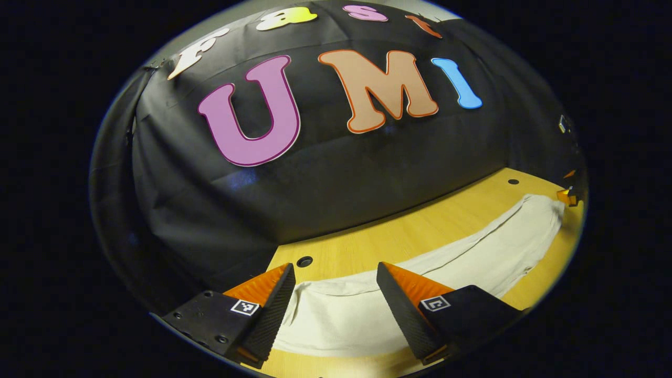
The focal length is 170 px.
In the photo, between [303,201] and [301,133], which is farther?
[303,201]

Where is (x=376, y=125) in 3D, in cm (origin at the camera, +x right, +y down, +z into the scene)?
(10.8, -19.7, 39.6)

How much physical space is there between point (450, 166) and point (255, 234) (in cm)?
71.1

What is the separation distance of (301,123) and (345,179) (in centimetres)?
20.6

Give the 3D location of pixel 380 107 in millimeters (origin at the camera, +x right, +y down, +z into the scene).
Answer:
(118, -253, 377)

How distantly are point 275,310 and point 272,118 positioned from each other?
427 mm

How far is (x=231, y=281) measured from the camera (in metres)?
0.48

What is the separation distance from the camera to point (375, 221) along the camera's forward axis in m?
0.55

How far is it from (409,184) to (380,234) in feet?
0.64

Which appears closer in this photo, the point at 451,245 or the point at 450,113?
the point at 451,245

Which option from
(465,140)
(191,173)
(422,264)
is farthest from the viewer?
(465,140)

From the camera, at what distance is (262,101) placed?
1.113ft

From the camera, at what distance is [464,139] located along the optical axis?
432mm

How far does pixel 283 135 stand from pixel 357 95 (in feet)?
0.72

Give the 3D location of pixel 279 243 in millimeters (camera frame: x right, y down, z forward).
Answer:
(-199, 206, 553)

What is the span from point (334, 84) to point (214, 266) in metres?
0.77

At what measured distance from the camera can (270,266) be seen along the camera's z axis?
45.8cm

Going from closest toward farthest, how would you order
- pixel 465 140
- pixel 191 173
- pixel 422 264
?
1. pixel 422 264
2. pixel 191 173
3. pixel 465 140

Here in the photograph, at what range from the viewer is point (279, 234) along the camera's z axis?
0.53 m

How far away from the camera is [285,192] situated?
45.8 centimetres

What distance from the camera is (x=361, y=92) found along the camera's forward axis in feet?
1.16

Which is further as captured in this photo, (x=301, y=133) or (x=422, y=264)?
(x=301, y=133)

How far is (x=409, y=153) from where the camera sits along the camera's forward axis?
0.44 metres
